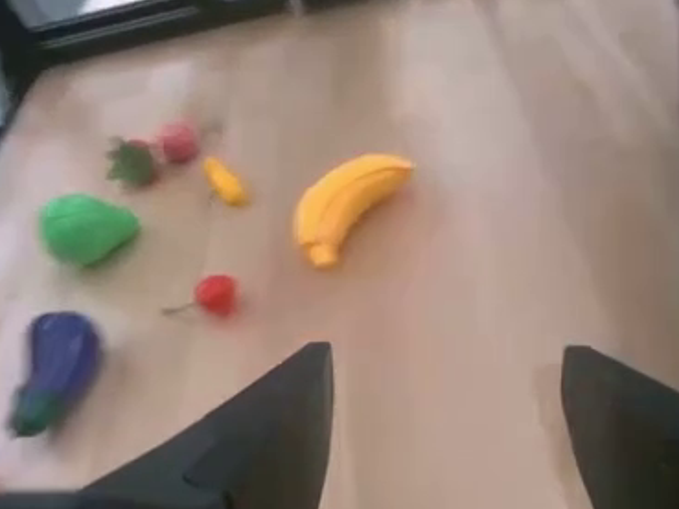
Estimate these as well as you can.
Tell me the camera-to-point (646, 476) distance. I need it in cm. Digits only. 7.5
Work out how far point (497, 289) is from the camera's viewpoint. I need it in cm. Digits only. 33.3
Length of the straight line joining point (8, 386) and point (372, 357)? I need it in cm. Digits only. 22.9
